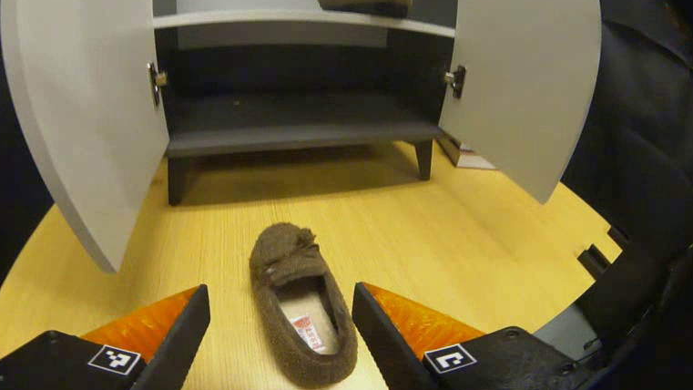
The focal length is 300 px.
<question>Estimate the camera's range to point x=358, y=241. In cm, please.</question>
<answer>41</answer>
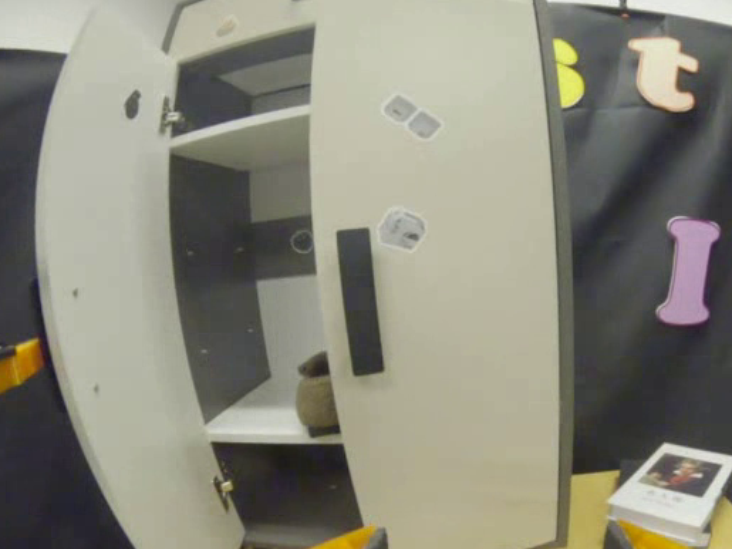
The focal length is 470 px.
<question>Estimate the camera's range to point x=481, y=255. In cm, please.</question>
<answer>46</answer>
